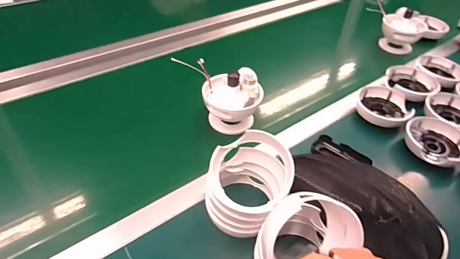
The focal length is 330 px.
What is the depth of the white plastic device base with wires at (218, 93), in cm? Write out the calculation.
Edge pixels: (170, 58), (252, 125)
Real span ~ 21.7 cm
Apparent span = sqrt((252 - 170)**2 + (125 - 58)**2) = 106 px
Depth = focal length * real span / apparent span = 330 * 21.7 / 106 = 67.6 cm
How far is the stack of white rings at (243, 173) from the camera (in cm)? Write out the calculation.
Edge pixels: (249, 129), (249, 237)
Real span ~ 16.0 cm
Apparent span = 237 - 129 = 108 px
Depth = focal length * real span / apparent span = 330 * 16.0 / 108 = 48.9 cm
